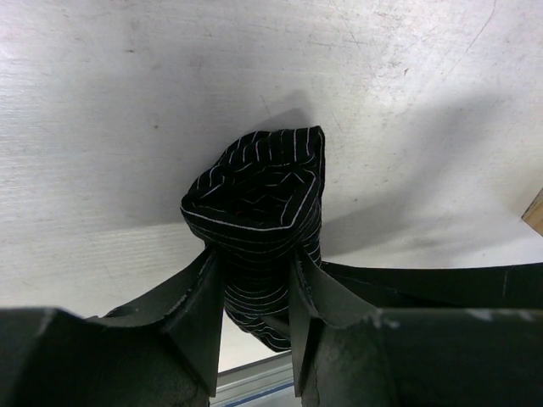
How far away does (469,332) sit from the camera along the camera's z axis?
0.03 metres

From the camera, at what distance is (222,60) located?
0.11m

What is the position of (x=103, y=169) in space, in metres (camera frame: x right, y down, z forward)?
(-0.061, -0.014, 0.122)

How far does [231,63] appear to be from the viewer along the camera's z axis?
0.11m

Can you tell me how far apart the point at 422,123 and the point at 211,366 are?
15.0 cm

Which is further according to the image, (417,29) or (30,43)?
(417,29)

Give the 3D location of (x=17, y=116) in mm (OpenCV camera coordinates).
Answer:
(-76, -27, 99)

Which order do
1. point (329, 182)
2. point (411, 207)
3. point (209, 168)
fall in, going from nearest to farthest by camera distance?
1. point (209, 168)
2. point (329, 182)
3. point (411, 207)

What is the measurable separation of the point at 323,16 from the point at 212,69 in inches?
1.67

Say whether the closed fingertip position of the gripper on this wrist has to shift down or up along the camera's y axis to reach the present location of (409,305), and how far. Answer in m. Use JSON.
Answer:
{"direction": "down", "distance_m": 0.028}

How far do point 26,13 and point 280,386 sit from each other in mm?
410

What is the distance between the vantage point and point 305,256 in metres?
0.12

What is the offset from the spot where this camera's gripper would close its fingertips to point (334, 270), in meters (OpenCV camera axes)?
(0.038, 0.015, 0.021)

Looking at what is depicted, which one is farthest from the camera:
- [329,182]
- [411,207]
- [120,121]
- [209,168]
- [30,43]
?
[411,207]

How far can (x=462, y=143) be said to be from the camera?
195 millimetres

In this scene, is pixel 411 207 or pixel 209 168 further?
pixel 411 207

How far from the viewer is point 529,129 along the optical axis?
8.33 inches

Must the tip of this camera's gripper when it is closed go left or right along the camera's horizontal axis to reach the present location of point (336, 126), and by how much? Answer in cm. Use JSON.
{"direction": "right", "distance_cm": 3.5}

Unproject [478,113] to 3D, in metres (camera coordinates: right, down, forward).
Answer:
(0.115, -0.052, 0.181)

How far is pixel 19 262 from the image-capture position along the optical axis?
0.444 feet

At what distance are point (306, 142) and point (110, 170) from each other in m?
0.07

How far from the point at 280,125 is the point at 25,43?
0.09 metres

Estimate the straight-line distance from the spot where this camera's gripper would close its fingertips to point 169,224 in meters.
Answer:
0.04

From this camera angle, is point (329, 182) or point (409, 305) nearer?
point (409, 305)

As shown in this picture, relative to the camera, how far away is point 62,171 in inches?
4.58

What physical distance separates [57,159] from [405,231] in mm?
217

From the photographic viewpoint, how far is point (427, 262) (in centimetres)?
29.9
